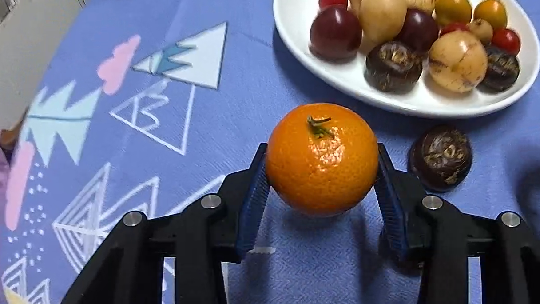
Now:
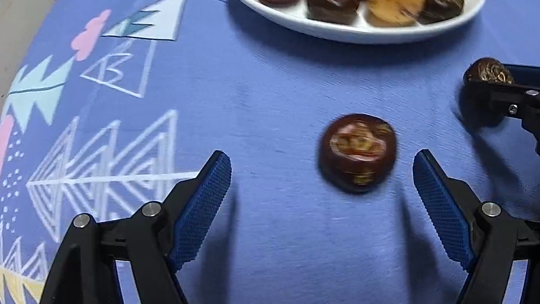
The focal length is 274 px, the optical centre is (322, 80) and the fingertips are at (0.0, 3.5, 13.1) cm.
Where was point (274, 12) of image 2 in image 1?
[335, 79]
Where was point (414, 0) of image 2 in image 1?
[479, 73]
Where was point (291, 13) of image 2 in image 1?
[351, 77]
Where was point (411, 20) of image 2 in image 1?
[471, 89]
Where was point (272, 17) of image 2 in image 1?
[332, 83]
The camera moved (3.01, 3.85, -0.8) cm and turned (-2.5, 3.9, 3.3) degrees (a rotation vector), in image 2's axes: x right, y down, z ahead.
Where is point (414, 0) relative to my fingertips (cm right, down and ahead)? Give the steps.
Same point in image 1: (479, 73)
Lens distortion: too large to triangulate
Depth by eye ≈ 18.1 cm
Right of the camera ≈ 6.6 cm
Down from the camera ≈ -5.7 cm
From the fingertips = (right, down, depth) - fingertips = (6.6, -5.7, 18.1) - (0.0, 3.5, 13.1) = (6.6, -9.2, 5.0) cm
Would closing now pinch that exact spot? no
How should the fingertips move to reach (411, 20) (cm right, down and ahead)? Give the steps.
Same point in image 1: (471, 89)
Lens distortion: too large to triangulate
Depth by eye ≈ 19.5 cm
Right of the camera ≈ 6.7 cm
Down from the camera ≈ -4.6 cm
From the fingertips = (right, down, depth) - fingertips = (6.7, -4.6, 19.5) - (0.0, 3.5, 13.1) = (6.7, -8.1, 6.4) cm
Would closing now pinch that exact spot? no
